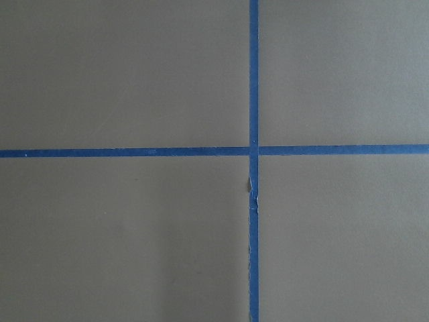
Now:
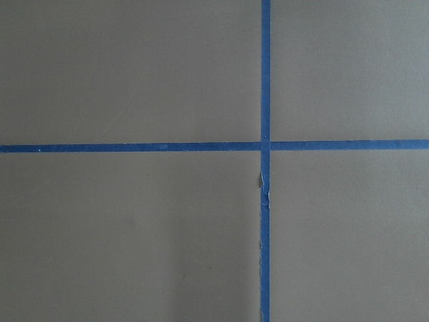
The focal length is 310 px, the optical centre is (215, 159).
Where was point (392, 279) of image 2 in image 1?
[378, 282]
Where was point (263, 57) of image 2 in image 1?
[252, 62]
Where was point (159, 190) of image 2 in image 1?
[148, 195]
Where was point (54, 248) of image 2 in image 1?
[42, 254]
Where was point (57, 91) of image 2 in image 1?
[44, 95]
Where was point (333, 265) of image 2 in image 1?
[321, 269]
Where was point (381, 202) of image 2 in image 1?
[368, 206]
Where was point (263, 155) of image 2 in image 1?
[251, 160]
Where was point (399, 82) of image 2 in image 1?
[384, 87]
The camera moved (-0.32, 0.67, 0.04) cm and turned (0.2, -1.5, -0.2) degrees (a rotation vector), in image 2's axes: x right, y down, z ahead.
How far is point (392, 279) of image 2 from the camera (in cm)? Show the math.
Same point in image 1: (378, 282)
Lens distortion: small
Corrected for the turn = (378, 282) rotated by (-0.2, 1.5, 0.2) degrees = (388, 286)
Shift in y = 286 - 279 = 7 px, too small to triangulate
Estimated depth: about 32.5 cm
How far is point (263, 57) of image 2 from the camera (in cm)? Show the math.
Same point in image 1: (252, 62)
Lens distortion: small
Corrected for the turn = (252, 62) rotated by (-0.2, 1.5, 0.2) degrees = (261, 63)
Shift in y = 63 - 57 = 6 px, too small to triangulate
Estimated depth: about 35.7 cm
